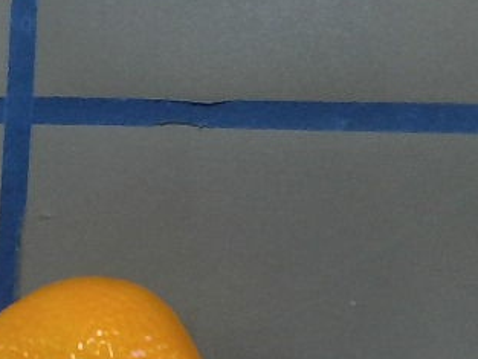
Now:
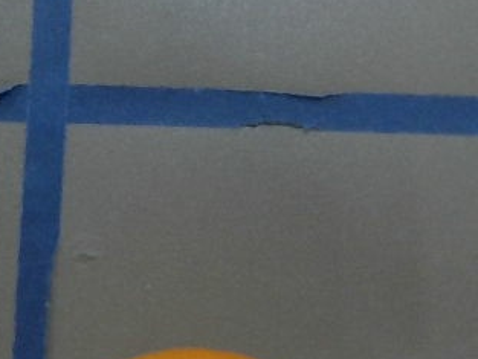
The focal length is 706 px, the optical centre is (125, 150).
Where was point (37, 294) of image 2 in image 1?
[11, 242]
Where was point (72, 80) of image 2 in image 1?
[35, 93]
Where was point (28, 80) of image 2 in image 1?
[5, 93]
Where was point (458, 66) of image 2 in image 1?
[314, 80]
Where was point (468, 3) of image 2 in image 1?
[323, 33]
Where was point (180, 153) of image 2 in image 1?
[111, 145]
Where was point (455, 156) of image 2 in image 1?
[309, 146]
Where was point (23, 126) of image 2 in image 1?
[2, 126]
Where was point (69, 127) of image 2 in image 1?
[33, 127]
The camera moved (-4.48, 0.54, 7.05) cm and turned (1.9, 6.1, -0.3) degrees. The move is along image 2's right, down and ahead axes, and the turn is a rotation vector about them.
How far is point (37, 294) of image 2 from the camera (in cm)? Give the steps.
Same point in image 1: (11, 242)
Lens distortion: small
Corrected for the turn = (11, 242) rotated by (-1.9, -6.1, 0.3) degrees = (-69, 268)
Shift in x = -69 - 37 = -106 px
Pixels from centre = -69 - 125 = -194 px
Depth = (focal length × move right - pixels from centre × move ahead) / shift = (706 × (-4.48) - (-194) × 7.05) / (-106) = (-3162.88 - (-1367.7)) / (-106) = -1795.18 / (-106) = 16.9 cm
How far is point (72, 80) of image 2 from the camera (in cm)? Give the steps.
Same point in image 1: (35, 93)
Lens distortion: small
Corrected for the turn = (35, 93) rotated by (-1.9, -6.1, 0.3) degrees = (-42, 115)
Shift in x = -42 - 72 = -114 px
Pixels from centre = -42 - 125 = -167 px
Depth = (focal length × move right - pixels from centre × move ahead) / shift = (706 × (-4.48) - (-167) × 7.05) / (-114) = (-3162.88 - (-1177.35)) / (-114) = -1985.53 / (-114) = 17.4 cm
